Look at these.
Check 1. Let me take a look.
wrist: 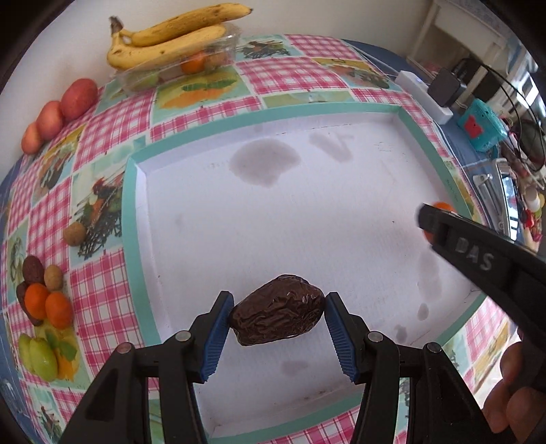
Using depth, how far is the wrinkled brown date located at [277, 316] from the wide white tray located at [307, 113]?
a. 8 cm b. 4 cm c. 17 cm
c. 17 cm
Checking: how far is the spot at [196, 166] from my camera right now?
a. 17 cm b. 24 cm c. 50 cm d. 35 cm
a. 17 cm
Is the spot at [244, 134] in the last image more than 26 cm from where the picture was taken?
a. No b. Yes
a. No
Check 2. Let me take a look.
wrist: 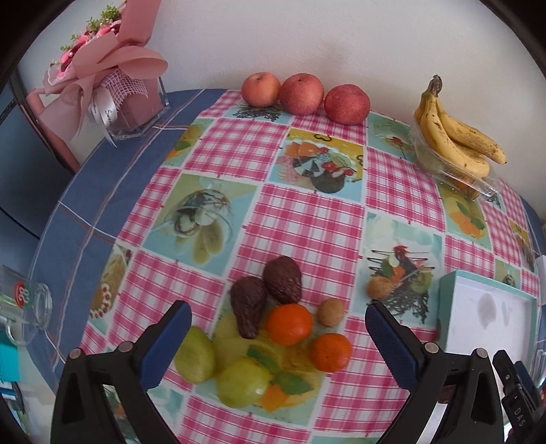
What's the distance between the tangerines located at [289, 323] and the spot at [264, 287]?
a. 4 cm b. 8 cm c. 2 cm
a. 4 cm
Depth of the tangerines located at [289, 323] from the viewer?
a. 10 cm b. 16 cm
b. 16 cm
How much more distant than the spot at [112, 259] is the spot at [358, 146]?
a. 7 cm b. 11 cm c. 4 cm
a. 7 cm
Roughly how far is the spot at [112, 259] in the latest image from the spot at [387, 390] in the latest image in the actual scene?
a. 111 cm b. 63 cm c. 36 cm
c. 36 cm
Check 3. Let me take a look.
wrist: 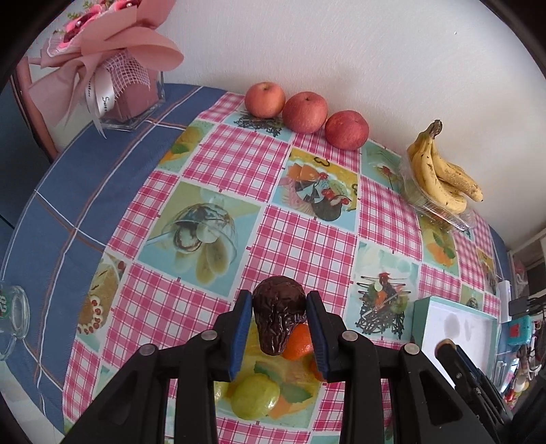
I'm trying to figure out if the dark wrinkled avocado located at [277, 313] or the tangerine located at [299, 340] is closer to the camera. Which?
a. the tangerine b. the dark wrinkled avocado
b. the dark wrinkled avocado
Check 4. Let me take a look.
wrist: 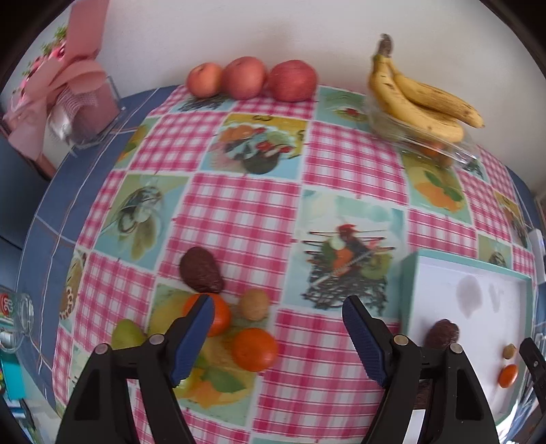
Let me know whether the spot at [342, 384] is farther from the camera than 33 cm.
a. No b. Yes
a. No
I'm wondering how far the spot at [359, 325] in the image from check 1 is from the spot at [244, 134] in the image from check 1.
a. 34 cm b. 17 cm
b. 17 cm
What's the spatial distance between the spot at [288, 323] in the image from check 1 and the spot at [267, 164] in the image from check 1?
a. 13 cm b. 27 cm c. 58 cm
a. 13 cm
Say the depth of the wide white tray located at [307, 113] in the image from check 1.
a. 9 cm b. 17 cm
b. 17 cm
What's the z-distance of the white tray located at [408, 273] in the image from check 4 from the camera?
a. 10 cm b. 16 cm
b. 16 cm
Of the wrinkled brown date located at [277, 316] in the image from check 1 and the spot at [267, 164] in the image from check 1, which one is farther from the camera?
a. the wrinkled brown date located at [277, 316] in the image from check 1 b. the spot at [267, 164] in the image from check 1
b. the spot at [267, 164] in the image from check 1
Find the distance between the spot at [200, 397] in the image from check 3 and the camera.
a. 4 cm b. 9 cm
a. 4 cm
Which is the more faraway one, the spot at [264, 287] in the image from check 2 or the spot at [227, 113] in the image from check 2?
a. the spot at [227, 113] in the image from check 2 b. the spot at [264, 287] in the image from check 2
a. the spot at [227, 113] in the image from check 2
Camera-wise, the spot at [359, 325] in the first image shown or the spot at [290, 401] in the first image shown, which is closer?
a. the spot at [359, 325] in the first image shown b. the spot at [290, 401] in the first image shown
a. the spot at [359, 325] in the first image shown
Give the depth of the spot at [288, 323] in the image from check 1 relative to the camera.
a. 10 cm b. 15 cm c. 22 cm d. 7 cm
a. 10 cm
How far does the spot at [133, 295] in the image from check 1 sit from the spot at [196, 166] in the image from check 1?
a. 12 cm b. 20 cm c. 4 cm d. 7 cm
a. 12 cm
